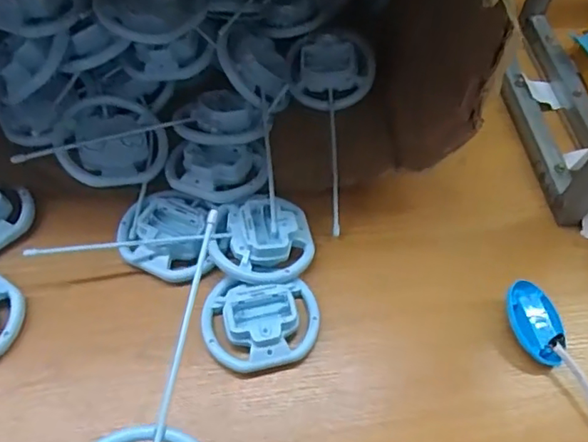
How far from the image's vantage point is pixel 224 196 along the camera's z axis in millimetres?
564

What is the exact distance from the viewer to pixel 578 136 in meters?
0.647

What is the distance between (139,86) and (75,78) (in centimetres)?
6.8

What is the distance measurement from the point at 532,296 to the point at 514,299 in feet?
0.063

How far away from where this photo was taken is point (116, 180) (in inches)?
22.96

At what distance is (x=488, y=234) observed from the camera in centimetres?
57.9

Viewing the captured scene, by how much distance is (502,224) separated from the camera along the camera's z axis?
58.5 cm

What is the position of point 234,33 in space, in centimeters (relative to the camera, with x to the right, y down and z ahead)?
(-6.2, -19.9, 61.2)

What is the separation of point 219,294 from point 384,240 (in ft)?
0.579

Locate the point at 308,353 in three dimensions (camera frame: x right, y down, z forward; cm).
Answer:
(1.3, 11.9, 50.2)

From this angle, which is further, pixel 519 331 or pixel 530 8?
pixel 530 8

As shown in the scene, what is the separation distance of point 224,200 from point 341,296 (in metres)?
0.148

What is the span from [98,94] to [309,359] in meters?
0.361

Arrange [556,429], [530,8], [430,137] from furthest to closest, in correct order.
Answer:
[530,8]
[430,137]
[556,429]

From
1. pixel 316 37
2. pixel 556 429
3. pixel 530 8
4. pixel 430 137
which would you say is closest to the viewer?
pixel 556 429

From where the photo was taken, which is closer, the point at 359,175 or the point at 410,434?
the point at 410,434

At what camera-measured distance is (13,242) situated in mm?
566

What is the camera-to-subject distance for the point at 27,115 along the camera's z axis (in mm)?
590

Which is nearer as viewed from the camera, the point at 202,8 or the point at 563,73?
the point at 202,8

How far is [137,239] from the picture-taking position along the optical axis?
1.821ft

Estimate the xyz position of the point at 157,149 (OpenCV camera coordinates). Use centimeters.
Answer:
(-14.0, -7.4, 59.9)

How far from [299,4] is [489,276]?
0.371 meters

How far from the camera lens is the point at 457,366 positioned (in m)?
0.501
